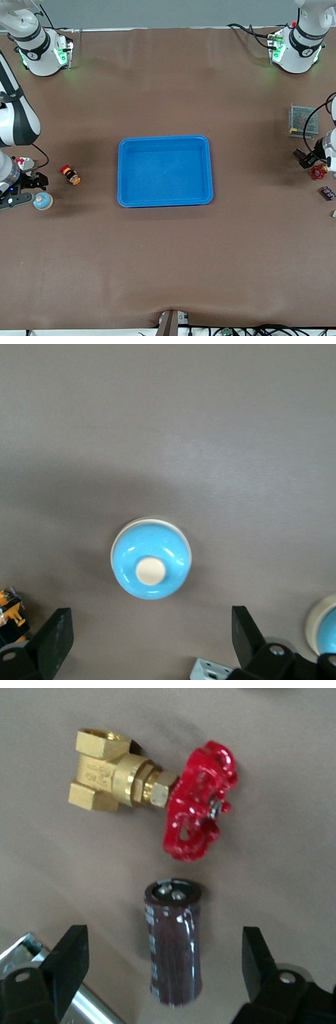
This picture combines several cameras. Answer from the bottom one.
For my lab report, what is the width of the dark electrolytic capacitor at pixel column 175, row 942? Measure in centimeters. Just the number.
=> 2.5
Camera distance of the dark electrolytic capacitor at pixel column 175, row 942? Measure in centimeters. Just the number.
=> 16.5
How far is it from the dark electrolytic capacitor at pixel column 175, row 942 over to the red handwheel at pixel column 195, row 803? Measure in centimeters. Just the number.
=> 7.7
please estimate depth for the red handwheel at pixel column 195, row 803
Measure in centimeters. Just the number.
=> 12.5
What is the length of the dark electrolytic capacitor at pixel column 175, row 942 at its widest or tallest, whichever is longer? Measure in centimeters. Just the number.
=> 6.7
